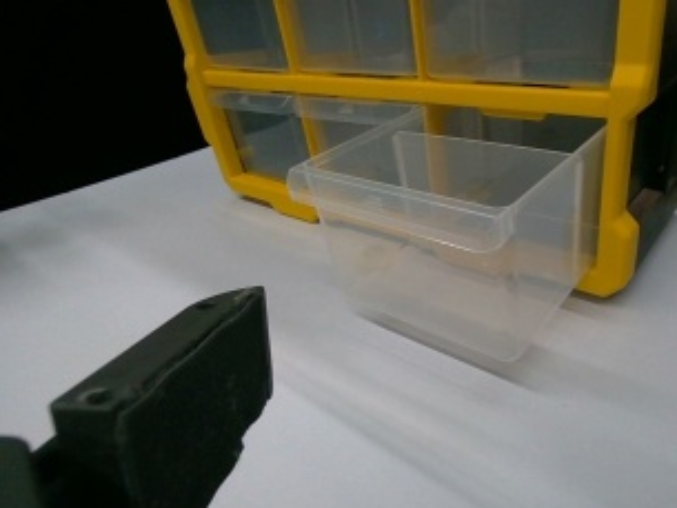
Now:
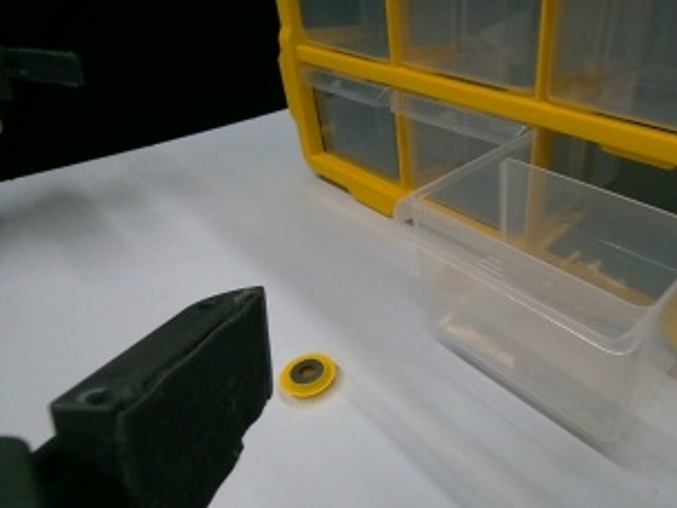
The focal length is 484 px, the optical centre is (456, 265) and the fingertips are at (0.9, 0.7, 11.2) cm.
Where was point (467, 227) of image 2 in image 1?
[355, 179]
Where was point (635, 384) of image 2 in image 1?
[520, 306]
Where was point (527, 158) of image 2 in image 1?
[419, 131]
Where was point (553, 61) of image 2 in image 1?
[428, 43]
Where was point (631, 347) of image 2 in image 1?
[499, 242]
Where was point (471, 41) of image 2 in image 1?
[367, 47]
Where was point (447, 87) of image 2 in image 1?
[342, 84]
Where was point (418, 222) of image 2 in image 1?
[313, 185]
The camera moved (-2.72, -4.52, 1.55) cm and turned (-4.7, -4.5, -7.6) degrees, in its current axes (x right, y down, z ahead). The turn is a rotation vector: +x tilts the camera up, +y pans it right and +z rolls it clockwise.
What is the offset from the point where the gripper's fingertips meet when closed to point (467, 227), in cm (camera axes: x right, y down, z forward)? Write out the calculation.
In image 1: (355, 179)
Lens distortion: small
Without the rotation = (355, 179) rotated by (4.7, 4.5, 7.6) degrees = (407, 128)
Parallax in y = 128 − 227 = -99 px
Pixels from centre = 128 − 265 = -137 px
Depth = (focal length × move down − pixels from centre × move ahead) ÷ parallax = (484 × (-4.52) − (-137) × 1.55) ÷ (-99) = (-2187.68 − (-212.35)) ÷ (-99) = -1975.33 ÷ (-99) = 20.0 cm
Right of the camera = (x − centre x) × depth ÷ focal length = (467 − 456) × 20.0 ÷ 484 = 0.5 cm
Down from the camera = (y − centre y) × depth ÷ focal length = (227 − 265) × 20.0 ÷ 484 = -1.6 cm
From the fingertips = (right, down, depth) − fingertips = (0.5, -1.6, 20.0) − (0.9, 0.7, 11.2) = (-0.4, -2.3, 8.8) cm
Between the fingers? no
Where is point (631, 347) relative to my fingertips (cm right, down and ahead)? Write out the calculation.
In image 1: (499, 242)
Lens distortion: small
Without the rotation = (499, 242) rotated by (4.7, 4.5, 7.6) degrees = (543, 210)
Parallax in y = 210 − 347 = -137 px
Pixels from centre = 210 − 265 = -55 px
Depth = (focal length × move down − pixels from centre × move ahead) ÷ parallax = (484 × (-4.52) − (-55) × 1.55) ÷ (-137) = (-2187.68 − (-85.25)) ÷ (-137) = -2102.43 ÷ (-137) = 15.3 cm
Right of the camera = (x − centre x) × depth ÷ focal length = (631 − 456) × 15.3 ÷ 484 = 5.5 cm
Down from the camera = (y − centre y) × depth ÷ focal length = (347 − 265) × 15.3 ÷ 484 = 2.6 cm
From the fingertips = (right, down, depth) − fingertips = (5.5, 2.6, 15.3) − (0.9, 0.7, 11.2) = (4.6, 1.9, 4.1) cm
Between the fingers? no
